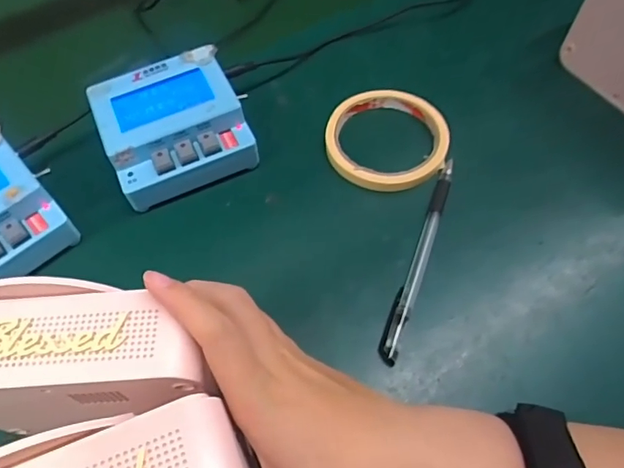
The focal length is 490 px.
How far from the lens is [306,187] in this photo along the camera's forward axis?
36.9 cm

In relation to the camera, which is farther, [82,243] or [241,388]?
[82,243]

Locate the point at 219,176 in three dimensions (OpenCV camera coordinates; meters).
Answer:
(-0.069, -0.043, 0.363)

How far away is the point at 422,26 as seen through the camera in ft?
1.501

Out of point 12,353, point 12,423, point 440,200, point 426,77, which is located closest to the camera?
point 12,353

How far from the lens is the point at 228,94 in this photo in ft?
1.169

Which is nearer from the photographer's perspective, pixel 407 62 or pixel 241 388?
pixel 241 388

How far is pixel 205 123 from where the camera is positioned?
1.143 ft

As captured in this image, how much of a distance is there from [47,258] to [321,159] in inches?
8.38

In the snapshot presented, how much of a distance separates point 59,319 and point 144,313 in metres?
0.039

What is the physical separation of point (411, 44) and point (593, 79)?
15.0 centimetres

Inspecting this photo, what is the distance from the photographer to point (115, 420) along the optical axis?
0.645 ft

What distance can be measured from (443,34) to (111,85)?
294 millimetres

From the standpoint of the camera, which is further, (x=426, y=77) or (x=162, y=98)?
(x=426, y=77)

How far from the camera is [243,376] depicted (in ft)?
0.684

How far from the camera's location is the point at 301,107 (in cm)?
41.0

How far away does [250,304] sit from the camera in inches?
9.44

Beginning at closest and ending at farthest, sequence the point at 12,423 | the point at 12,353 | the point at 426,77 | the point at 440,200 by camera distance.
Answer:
the point at 12,353
the point at 12,423
the point at 440,200
the point at 426,77

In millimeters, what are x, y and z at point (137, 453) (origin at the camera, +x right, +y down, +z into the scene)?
(-67, 85, 186)

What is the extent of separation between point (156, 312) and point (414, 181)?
0.217 metres

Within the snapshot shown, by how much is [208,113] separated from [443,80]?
0.204m

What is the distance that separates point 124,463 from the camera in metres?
0.184

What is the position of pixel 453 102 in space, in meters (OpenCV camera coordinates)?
(0.117, -0.110, 0.409)
